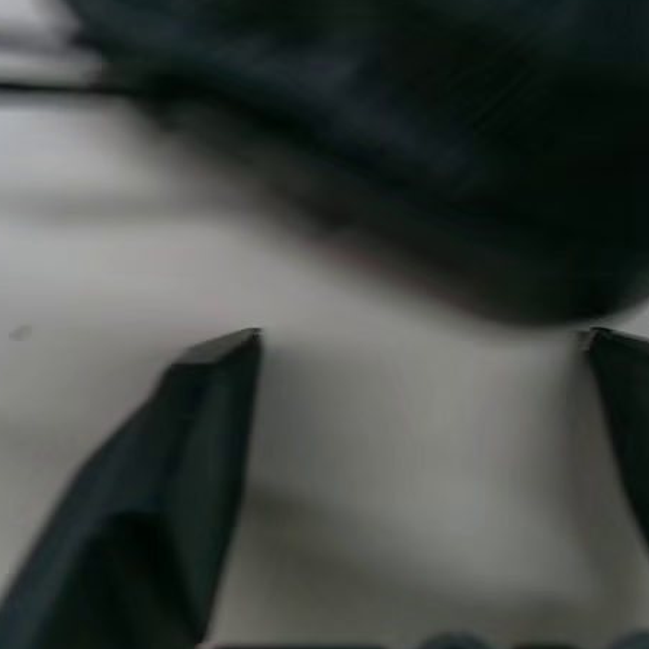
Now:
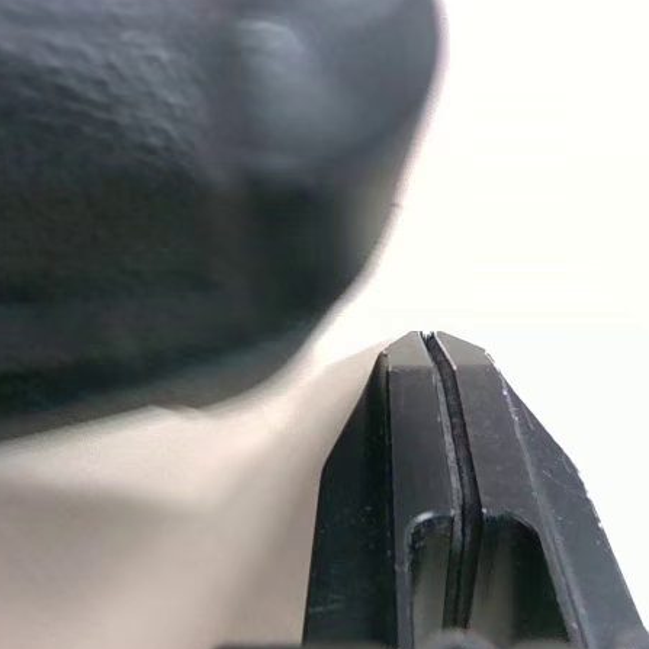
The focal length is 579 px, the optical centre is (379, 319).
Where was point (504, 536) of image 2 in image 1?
on the gripper
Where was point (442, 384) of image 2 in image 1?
moved
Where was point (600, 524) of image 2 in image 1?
out of view
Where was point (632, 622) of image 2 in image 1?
on the gripper
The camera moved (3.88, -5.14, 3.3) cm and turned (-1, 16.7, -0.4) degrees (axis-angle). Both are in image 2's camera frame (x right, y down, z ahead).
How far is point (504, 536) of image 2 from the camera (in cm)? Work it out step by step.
In image 1: it moves with the camera, so can't triangulate
Depth: about 6.0 cm
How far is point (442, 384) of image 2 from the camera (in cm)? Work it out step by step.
In image 1: it moved, so can't triangulate
Depth: about 7.7 cm
